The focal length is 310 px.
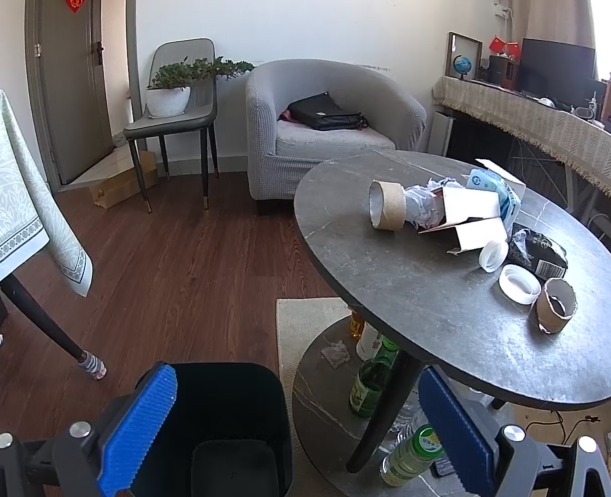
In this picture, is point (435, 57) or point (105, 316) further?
point (435, 57)

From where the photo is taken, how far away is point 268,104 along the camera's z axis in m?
1.011

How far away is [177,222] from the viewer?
4.253 ft

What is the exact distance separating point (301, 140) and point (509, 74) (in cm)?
142.2

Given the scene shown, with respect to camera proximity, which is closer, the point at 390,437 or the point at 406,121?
the point at 390,437

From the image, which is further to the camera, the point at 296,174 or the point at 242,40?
the point at 242,40

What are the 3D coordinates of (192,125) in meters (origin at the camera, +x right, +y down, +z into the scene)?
(-0.472, -0.530, 1.178)

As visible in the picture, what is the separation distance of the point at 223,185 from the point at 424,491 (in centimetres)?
161.3

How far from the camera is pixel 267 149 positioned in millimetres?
1113

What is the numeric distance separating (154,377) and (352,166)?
38.8 centimetres

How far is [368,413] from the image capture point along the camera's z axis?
48.1cm

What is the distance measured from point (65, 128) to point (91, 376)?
205.6 centimetres

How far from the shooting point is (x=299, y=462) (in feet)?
1.729

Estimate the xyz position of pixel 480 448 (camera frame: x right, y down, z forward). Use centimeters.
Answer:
(4.8, 5.1, 5.9)

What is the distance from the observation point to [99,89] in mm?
1969

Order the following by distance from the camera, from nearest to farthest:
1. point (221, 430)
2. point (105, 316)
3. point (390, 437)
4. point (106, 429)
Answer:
point (106, 429) → point (390, 437) → point (221, 430) → point (105, 316)

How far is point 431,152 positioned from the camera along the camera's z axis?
1687 mm

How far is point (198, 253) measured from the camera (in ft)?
3.657

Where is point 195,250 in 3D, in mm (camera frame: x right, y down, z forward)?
(-422, 1, 1134)

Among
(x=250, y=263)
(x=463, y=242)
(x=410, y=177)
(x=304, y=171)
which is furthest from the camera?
(x=304, y=171)

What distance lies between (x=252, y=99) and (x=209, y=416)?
0.976m

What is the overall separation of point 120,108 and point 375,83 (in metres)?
2.428

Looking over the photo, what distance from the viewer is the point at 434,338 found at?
177 mm
